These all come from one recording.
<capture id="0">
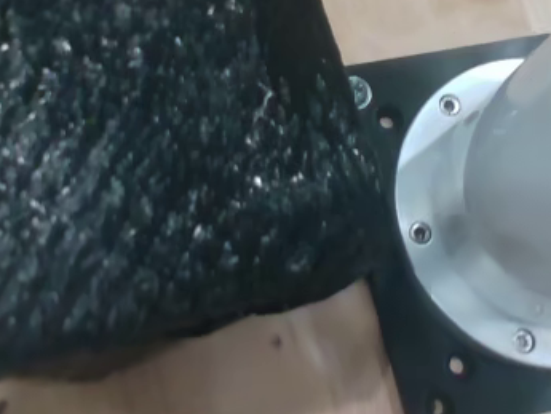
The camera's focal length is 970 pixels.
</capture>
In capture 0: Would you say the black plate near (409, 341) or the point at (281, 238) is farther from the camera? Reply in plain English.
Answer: The black plate near (409, 341) is the more distant one.
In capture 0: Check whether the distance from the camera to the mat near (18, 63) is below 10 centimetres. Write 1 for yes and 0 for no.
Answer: 0
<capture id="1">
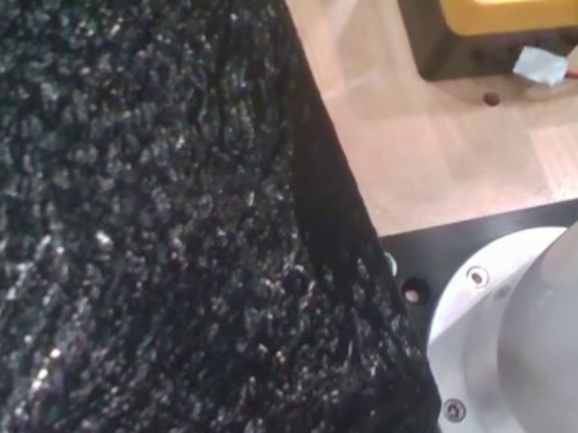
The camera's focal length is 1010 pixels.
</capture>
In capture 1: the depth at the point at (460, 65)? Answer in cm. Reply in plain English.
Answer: Roughly 42.8 centimetres from the viewpoint.
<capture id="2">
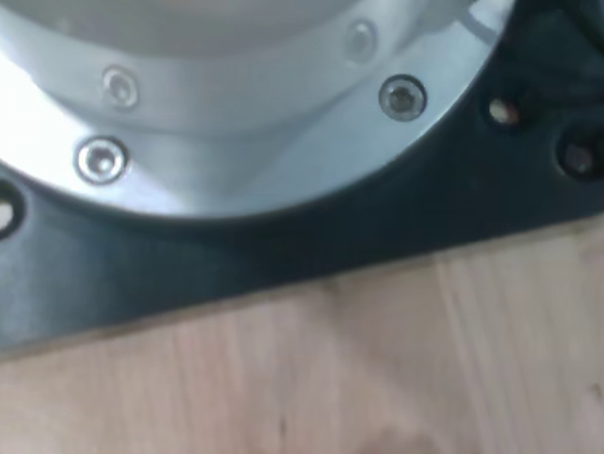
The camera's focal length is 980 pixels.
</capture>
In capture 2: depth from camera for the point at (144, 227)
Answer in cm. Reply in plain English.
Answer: The camera is 17.3 centimetres from the point at (144, 227).
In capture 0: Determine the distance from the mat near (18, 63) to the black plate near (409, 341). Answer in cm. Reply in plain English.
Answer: My estimate is 17.6 centimetres.
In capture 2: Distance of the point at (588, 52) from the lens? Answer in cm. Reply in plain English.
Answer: About 19.1 centimetres.
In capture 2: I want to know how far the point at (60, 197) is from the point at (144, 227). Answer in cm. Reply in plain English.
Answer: It's about 1.5 centimetres.
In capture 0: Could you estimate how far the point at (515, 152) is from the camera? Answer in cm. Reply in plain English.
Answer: Close to 30.0 centimetres.
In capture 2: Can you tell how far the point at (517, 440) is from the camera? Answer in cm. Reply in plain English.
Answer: Roughly 18.3 centimetres from the viewpoint.
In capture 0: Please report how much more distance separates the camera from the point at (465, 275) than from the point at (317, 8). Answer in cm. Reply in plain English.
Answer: Estimated 4.5 centimetres.
